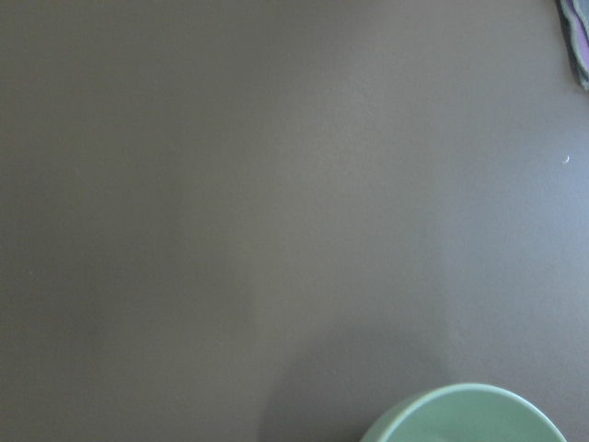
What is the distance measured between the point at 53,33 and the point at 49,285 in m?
0.150

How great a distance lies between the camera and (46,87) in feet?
0.803

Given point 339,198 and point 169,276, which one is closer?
point 169,276

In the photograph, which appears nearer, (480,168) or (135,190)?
(135,190)

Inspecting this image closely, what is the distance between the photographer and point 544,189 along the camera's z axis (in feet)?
1.083

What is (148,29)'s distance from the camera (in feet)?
0.892

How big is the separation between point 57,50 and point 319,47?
168 mm

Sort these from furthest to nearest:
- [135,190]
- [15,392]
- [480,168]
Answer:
[480,168] → [135,190] → [15,392]

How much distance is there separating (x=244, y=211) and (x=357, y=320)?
9.6 centimetres

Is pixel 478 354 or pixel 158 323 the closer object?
pixel 158 323

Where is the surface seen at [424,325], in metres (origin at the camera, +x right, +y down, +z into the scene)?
(0.083, 0.065, 0.272)

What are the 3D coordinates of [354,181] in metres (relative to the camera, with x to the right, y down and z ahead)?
(0.040, -0.028, 0.285)

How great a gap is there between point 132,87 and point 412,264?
0.683 feet

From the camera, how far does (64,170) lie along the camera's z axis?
23.6 centimetres

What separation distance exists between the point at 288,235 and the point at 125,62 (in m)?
0.146

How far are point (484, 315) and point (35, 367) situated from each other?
266 mm

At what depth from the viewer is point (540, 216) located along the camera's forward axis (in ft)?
1.057

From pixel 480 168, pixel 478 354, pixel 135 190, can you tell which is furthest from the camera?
pixel 480 168

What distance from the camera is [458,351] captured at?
0.900ft

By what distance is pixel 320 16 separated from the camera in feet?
1.026

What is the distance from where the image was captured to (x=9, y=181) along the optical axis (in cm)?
22.7

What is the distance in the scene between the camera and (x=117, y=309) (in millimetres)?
225

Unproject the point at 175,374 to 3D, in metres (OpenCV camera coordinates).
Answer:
(-0.063, 0.079, 0.225)
